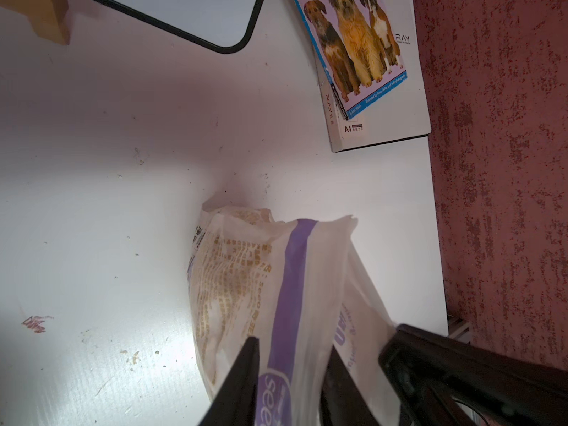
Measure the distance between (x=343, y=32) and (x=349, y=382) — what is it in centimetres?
37.7

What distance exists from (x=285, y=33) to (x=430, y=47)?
1.180 ft

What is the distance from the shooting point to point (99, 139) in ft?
0.71

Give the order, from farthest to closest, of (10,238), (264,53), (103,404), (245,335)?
(264,53) > (103,404) > (10,238) > (245,335)

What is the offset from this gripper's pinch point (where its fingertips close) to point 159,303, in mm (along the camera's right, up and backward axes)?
(-124, -34, -143)

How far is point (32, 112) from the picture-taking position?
0.650 ft

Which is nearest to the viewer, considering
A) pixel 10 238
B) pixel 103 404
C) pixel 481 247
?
pixel 10 238

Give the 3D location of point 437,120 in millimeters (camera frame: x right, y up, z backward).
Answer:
(321, 181, -492)

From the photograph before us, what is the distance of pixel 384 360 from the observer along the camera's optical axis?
8.6cm

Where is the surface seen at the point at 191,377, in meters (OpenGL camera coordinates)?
(-0.096, -0.160, -0.251)

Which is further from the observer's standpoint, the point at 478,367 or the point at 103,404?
the point at 103,404

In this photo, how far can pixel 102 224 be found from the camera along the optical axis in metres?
0.22

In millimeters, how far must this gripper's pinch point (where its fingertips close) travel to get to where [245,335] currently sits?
23

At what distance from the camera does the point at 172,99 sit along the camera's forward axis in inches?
9.69

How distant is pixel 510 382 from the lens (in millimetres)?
68

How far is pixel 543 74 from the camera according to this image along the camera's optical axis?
1.157ft

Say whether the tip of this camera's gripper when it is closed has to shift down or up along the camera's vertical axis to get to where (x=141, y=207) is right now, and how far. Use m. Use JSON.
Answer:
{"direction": "up", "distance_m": 0.055}

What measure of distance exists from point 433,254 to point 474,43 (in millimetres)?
362

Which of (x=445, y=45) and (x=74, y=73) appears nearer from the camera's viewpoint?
(x=74, y=73)

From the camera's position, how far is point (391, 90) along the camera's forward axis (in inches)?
14.15

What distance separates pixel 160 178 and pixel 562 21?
569 millimetres

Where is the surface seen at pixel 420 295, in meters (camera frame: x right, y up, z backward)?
(0.246, -0.139, -0.428)

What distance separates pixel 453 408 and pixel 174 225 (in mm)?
241

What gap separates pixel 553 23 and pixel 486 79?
0.09 meters

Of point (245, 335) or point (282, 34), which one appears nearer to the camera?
point (245, 335)

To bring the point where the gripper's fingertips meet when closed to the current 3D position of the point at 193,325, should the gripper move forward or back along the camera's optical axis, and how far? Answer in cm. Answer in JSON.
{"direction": "forward", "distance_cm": 9.1}

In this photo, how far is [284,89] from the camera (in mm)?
306
